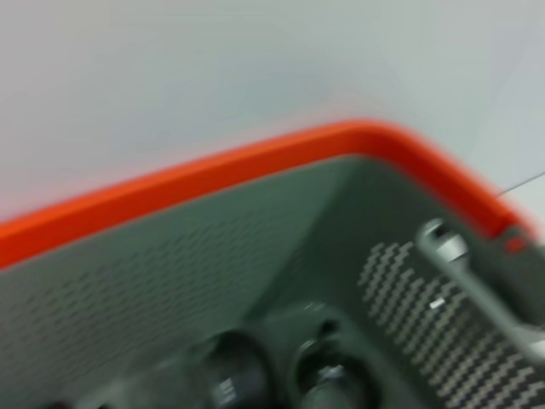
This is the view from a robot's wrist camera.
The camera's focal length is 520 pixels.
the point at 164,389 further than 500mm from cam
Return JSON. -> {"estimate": false}
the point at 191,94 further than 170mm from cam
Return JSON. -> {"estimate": true}
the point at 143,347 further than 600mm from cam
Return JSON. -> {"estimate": false}
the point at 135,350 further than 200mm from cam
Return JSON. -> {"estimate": true}
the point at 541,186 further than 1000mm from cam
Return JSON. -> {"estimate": false}
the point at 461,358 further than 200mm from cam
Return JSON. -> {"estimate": true}
